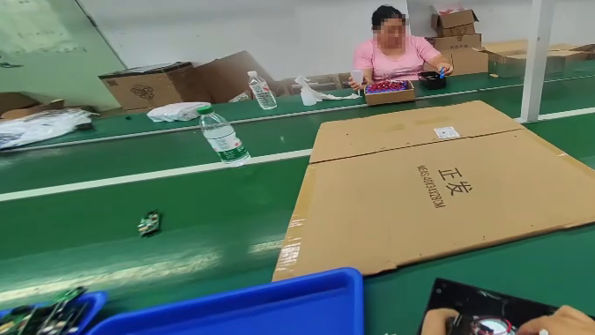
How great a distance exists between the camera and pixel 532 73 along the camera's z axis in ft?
1.792

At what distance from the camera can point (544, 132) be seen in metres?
0.581

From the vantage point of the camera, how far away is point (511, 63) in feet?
3.349

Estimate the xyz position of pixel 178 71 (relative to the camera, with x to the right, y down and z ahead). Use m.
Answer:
(-1.218, -1.378, 3.516)

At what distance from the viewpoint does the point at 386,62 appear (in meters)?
1.378

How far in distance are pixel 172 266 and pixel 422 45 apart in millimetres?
1473

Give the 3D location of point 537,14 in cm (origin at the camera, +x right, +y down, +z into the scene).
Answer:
(53.7, -47.0, 42.9)

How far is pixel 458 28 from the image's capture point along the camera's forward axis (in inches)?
86.14

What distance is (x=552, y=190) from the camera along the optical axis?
0.418 metres

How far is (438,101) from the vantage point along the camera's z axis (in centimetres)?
106.6

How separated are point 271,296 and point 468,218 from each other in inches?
12.33

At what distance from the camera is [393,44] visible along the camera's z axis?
125.5 centimetres

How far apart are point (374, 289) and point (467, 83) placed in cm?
119.9

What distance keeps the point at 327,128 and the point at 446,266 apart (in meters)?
0.671

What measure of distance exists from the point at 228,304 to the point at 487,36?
3274mm

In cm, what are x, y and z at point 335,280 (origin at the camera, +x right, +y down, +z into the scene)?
(5.9, 20.1, 45.4)

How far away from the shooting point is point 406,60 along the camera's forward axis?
1.336 meters
